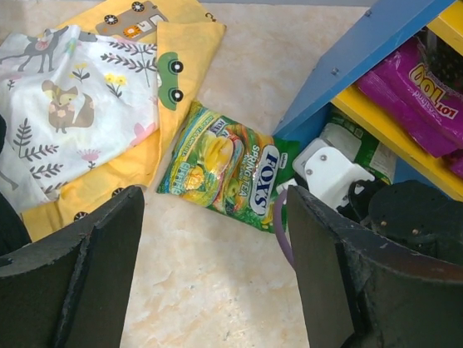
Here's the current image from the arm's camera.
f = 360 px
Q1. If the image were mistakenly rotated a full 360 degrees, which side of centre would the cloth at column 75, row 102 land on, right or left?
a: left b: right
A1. a

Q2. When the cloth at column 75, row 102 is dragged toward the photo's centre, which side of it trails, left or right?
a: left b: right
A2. a

